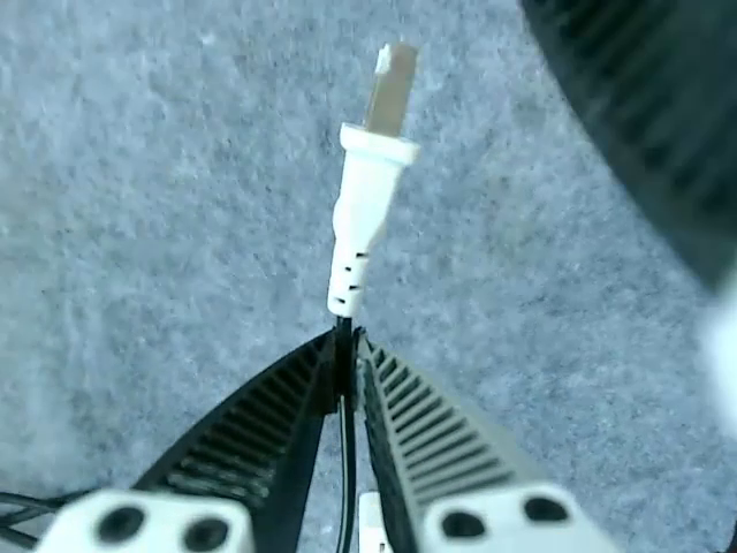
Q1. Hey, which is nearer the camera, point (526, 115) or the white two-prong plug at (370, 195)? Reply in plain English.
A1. The nearer to the camera, of point (526, 115) and the white two-prong plug at (370, 195), is the white two-prong plug at (370, 195).

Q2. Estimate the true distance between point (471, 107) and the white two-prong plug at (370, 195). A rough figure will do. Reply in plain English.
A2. Measured in 3D, the distance from point (471, 107) to the white two-prong plug at (370, 195) is 2 inches.

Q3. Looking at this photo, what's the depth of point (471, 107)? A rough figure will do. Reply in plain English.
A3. Judging by eye, point (471, 107) is 6 inches from the camera.

